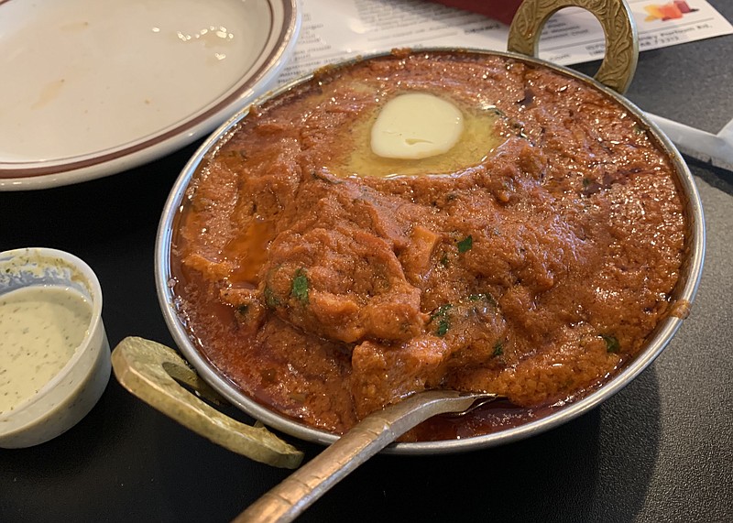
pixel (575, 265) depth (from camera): 25.4cm
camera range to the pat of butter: 29.8cm
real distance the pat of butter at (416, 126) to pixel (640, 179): 8.0cm
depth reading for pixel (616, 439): 27.5cm
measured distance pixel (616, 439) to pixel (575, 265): 6.5cm
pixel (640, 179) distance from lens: 27.7cm
